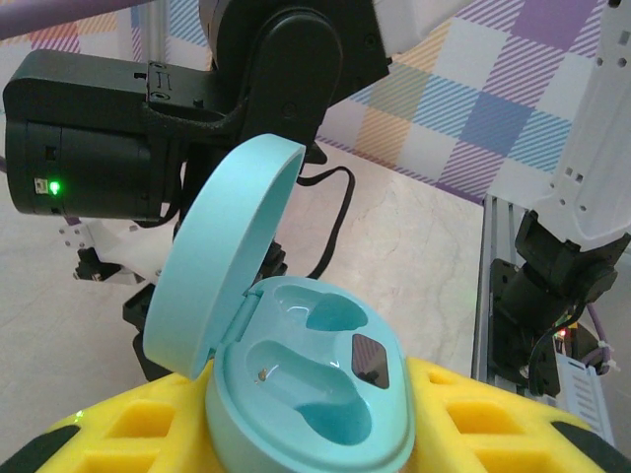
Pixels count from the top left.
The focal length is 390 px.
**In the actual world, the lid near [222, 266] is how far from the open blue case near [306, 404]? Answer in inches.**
1.2 inches

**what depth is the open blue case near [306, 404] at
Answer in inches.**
2.8 inches

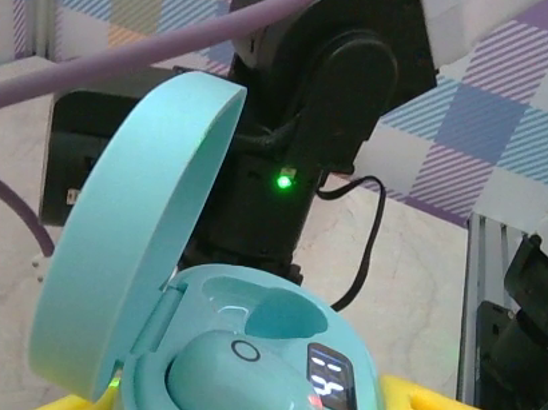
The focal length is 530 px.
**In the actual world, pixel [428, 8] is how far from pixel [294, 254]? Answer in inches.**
15.2 inches

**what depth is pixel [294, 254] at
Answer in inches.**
22.0 inches

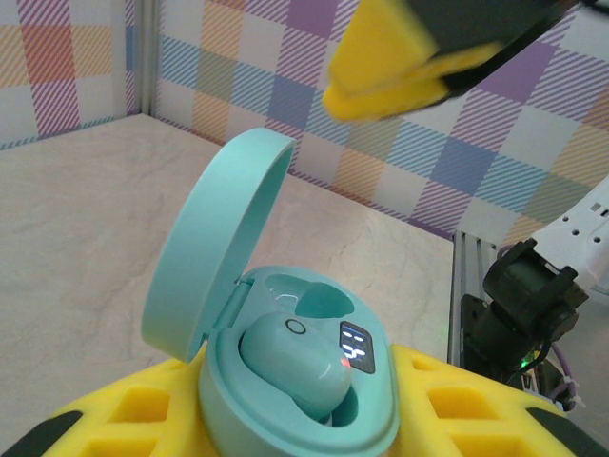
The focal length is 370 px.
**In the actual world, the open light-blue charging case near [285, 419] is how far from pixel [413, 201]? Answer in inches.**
28.5 inches

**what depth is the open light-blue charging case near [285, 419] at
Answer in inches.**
2.4 inches

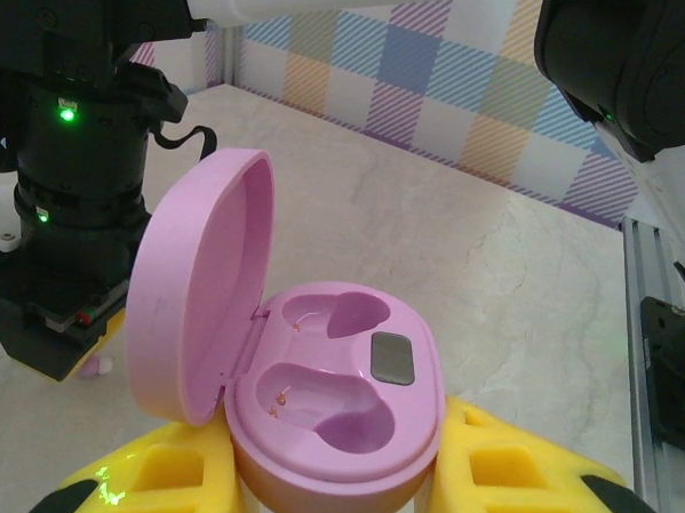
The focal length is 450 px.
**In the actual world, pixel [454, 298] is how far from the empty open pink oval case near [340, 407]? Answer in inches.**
15.7 inches

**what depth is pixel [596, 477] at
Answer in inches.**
2.4 inches

